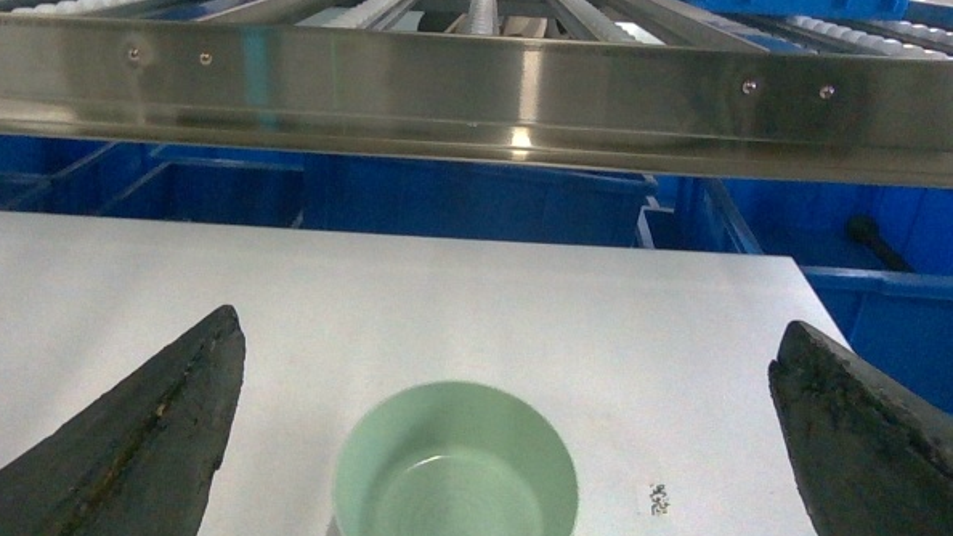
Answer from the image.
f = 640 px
Relative to the jaws and in their own frame, the green bowl at (x=456, y=471) is 0.4 inches left, 9.8 inches down and 6.1 inches forward.
